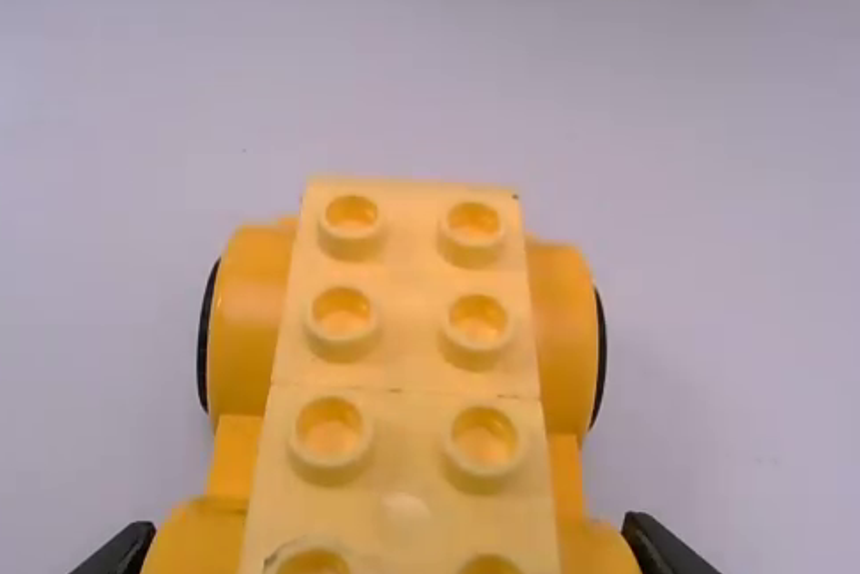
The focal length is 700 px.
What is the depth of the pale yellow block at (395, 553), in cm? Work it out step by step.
Real span: about 3.2 cm
Endpoints: (243, 553), (556, 553)
Span in the image = 556 - 243 = 313 px
Depth = focal length * real span / span in the image = 700 * 3.2 / 313 = 7.2 cm
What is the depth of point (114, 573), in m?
0.077
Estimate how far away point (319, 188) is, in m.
0.101
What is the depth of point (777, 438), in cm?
12.9
